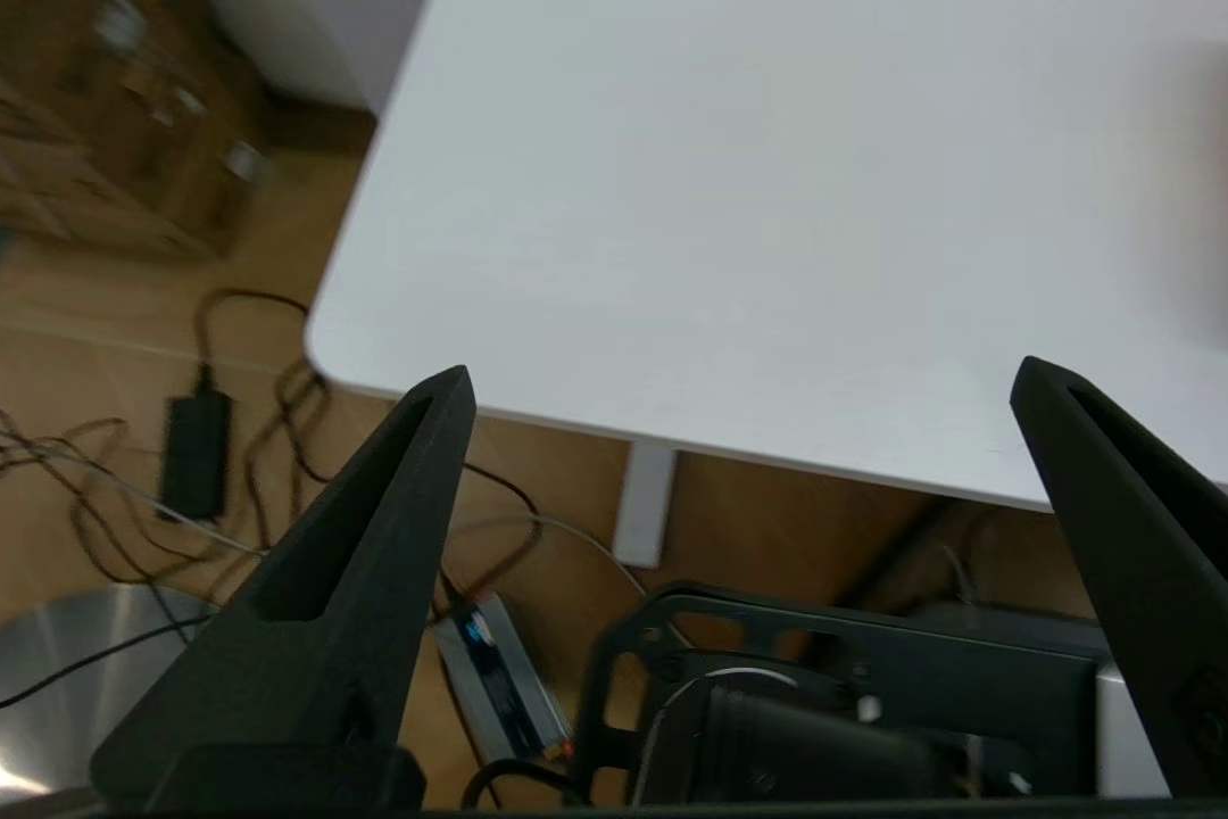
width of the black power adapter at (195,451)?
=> 8 centimetres
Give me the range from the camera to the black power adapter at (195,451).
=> 92 centimetres
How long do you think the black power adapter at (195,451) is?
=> 19 centimetres
